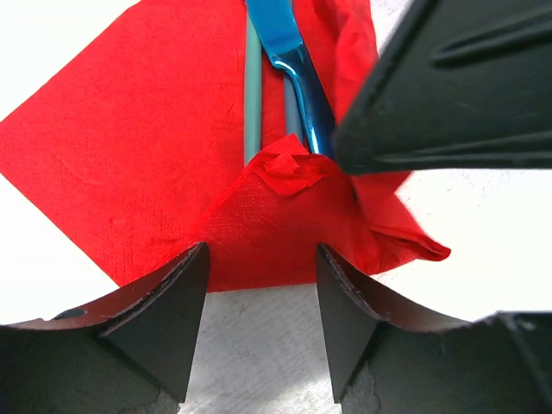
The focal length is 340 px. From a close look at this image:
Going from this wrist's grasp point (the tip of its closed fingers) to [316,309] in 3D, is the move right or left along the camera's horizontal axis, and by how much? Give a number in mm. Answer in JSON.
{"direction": "right", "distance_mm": 25}

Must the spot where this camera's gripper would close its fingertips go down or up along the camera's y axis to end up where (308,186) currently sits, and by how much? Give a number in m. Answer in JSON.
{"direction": "up", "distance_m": 0.028}

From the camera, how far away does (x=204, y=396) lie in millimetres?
151

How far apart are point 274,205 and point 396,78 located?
8.7cm

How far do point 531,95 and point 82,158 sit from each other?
16.6cm

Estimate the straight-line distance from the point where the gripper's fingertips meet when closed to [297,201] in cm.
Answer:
2.7

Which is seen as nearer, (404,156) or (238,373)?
(404,156)

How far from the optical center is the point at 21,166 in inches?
5.99

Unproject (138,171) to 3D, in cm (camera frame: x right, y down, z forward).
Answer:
(-6.4, -1.9, 15.8)

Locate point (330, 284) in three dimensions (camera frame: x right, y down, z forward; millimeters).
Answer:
(19, 25, 114)

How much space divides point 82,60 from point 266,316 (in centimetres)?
14.9

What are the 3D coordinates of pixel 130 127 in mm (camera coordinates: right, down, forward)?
(-68, -40, 159)

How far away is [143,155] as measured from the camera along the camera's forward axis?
159 millimetres

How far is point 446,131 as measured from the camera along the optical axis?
75 millimetres

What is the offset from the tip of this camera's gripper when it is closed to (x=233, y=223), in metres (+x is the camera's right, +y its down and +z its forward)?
(-0.013, -0.011, 0.004)

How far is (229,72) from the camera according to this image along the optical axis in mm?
166

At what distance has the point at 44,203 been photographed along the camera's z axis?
15.2 centimetres

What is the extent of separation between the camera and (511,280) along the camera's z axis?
17.3 centimetres

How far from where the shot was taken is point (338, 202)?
160mm

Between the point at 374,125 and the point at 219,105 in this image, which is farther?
the point at 219,105

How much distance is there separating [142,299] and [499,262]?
6.83 inches

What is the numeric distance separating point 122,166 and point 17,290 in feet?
0.233

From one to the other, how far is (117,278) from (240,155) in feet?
0.260

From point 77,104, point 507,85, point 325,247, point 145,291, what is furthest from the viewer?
point 77,104

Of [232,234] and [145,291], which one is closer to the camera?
[145,291]

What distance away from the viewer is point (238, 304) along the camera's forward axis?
0.516 ft

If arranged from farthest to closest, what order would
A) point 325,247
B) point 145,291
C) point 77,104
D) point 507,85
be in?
point 77,104 > point 325,247 > point 145,291 > point 507,85
